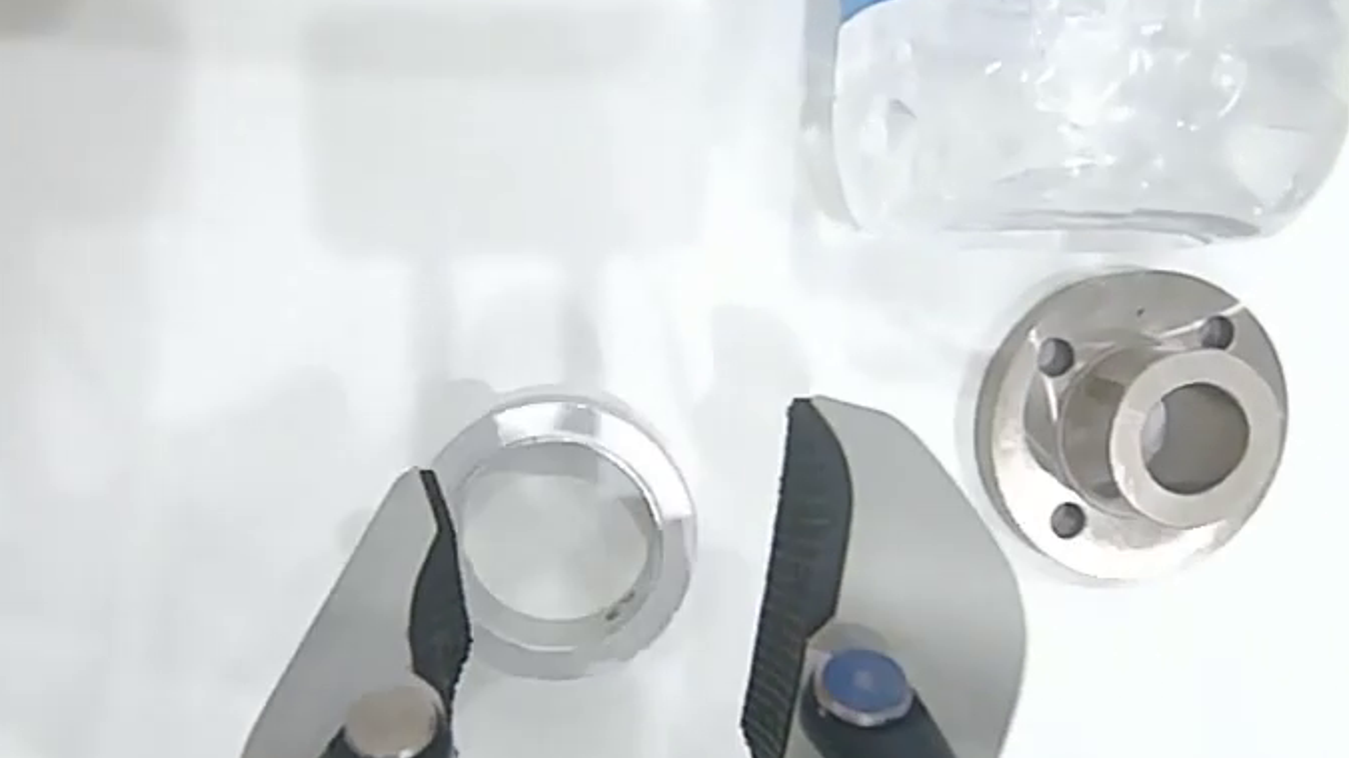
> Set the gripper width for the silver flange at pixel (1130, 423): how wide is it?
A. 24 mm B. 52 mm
B.
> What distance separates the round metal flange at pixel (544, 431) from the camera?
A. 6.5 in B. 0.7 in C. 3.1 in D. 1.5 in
A.
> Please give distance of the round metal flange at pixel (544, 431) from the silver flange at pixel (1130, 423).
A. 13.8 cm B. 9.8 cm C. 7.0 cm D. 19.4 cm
B.
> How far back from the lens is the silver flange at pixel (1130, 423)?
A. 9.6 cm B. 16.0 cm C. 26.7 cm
B.
